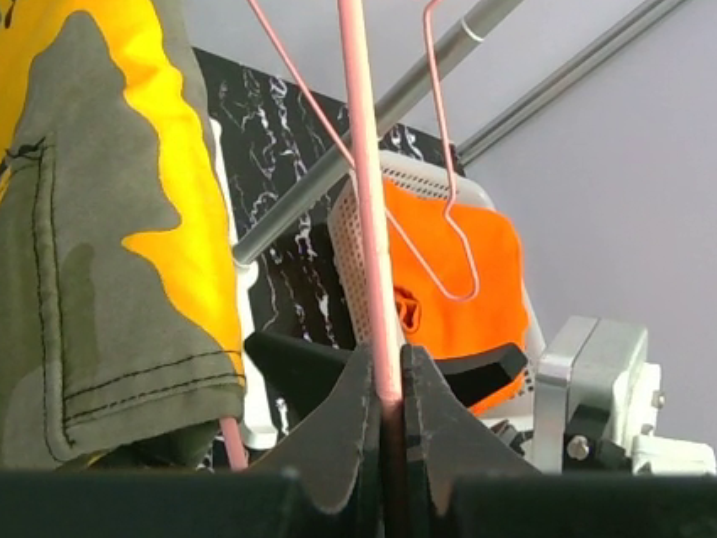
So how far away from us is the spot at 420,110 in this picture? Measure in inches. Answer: 41.6 in
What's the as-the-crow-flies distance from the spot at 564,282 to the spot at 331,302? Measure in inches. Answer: 16.2 in
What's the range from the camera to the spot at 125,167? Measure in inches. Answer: 8.5 in
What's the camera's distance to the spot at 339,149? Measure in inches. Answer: 21.1 in
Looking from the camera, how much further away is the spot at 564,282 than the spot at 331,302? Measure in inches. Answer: 8.6 in
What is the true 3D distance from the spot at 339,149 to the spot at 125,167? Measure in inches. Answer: 13.1 in
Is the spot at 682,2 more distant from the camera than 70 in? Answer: no
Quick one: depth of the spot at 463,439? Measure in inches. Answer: 3.6 in
